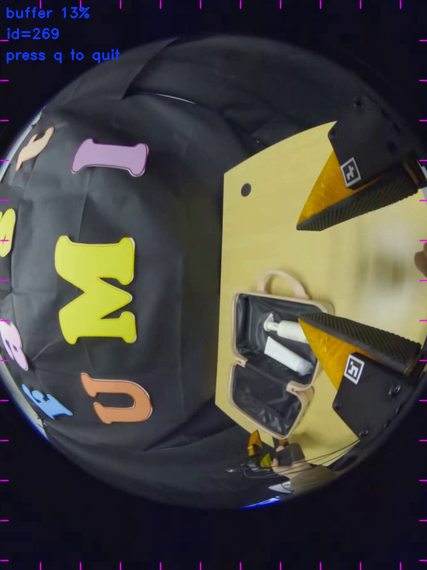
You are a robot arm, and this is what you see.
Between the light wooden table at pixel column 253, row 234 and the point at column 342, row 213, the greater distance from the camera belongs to the light wooden table at pixel column 253, row 234.
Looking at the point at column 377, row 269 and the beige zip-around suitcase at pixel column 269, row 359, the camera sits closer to the point at column 377, row 269.
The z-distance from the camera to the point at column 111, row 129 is 52.2 centimeters.
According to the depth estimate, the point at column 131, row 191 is 59.5 centimeters from the camera.
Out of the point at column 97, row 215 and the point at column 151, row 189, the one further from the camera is the point at column 151, row 189.
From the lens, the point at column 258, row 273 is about 64.2 centimeters away.
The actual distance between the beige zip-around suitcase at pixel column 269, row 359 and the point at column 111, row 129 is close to 103.0 centimeters.
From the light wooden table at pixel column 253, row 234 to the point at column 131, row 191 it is 50.1 centimeters.
